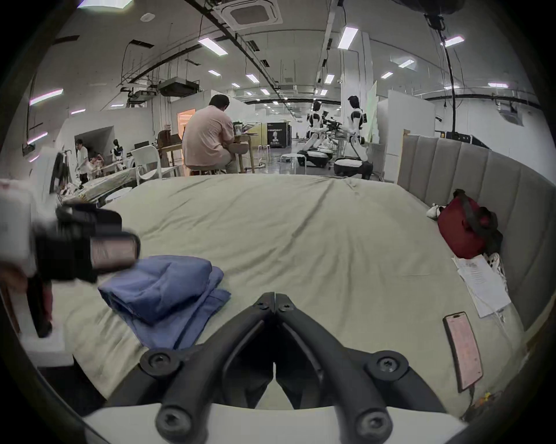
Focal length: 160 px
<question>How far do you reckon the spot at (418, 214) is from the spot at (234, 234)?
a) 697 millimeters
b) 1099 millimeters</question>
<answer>a</answer>
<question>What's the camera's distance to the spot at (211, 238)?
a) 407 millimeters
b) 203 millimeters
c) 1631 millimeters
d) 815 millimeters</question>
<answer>a</answer>
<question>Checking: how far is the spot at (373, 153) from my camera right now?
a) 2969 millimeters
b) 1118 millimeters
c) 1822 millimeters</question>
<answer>a</answer>
